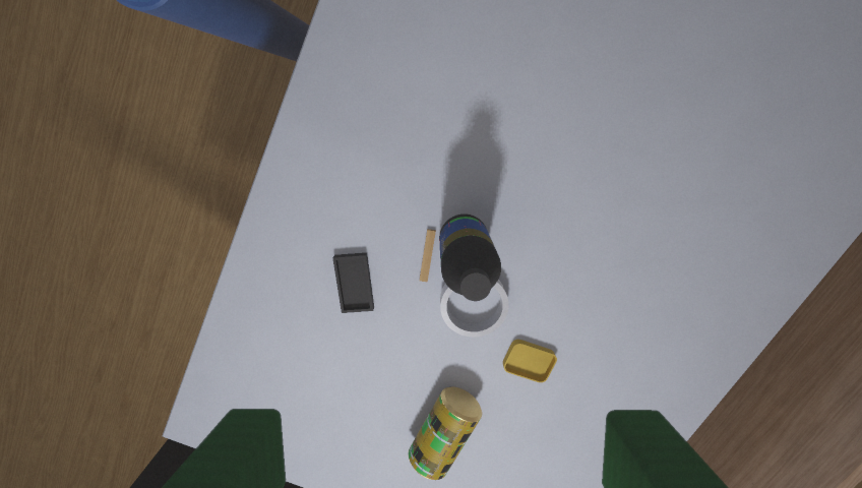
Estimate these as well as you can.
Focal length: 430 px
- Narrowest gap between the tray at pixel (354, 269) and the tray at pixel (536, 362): 0.205 metres
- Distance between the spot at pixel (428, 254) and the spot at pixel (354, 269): 0.104 metres
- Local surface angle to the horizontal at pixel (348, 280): 0 degrees
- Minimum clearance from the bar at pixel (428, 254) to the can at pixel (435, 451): 0.165 metres
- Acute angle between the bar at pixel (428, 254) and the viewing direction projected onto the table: 9 degrees
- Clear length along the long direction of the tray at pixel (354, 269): 0.074 metres
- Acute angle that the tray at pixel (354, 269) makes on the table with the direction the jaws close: 86 degrees
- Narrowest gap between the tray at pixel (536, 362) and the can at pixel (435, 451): 0.062 metres
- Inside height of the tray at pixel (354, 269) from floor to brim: 0.008 metres
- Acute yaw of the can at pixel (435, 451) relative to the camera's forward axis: 25 degrees
